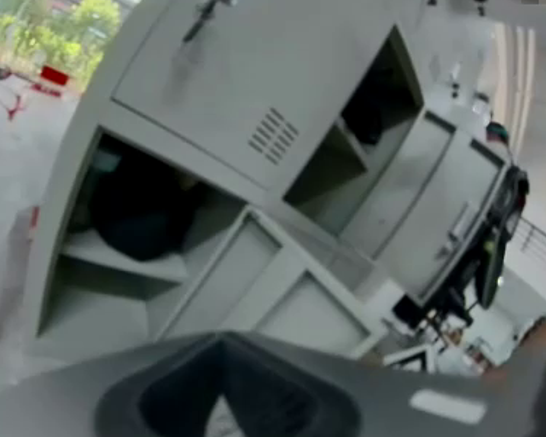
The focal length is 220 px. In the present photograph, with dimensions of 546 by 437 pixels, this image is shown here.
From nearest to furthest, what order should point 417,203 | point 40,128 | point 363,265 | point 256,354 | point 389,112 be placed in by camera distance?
1. point 256,354
2. point 40,128
3. point 417,203
4. point 389,112
5. point 363,265

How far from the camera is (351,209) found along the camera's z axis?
1.907ft

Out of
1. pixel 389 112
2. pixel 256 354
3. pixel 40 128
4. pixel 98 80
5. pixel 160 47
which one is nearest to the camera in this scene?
pixel 256 354

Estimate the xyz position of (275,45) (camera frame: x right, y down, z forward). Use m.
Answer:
(0.014, -0.221, 0.246)

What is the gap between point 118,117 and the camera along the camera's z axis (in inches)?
7.30

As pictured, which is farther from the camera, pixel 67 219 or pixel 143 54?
pixel 67 219

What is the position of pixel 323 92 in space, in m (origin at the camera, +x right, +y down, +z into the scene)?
(0.085, -0.193, 0.322)

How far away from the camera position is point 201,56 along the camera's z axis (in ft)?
0.675

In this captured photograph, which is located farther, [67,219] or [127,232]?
[127,232]

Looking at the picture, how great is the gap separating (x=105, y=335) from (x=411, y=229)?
2.423 feet

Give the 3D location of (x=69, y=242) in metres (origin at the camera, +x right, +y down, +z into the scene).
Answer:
(-0.330, 0.039, 0.260)

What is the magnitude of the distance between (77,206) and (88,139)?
0.192 m

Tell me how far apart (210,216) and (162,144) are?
226 millimetres

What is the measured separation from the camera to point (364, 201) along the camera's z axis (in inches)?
21.34

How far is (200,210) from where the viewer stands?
0.467 meters

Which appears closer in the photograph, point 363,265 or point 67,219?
point 67,219

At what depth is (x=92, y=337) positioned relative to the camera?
1.082 ft

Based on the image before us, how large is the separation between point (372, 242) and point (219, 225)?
0.364 metres

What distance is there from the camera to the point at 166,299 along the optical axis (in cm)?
45.0

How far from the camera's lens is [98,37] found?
0.540m

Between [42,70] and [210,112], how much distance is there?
0.394m

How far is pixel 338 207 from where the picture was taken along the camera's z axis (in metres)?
0.605

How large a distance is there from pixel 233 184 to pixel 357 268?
537mm
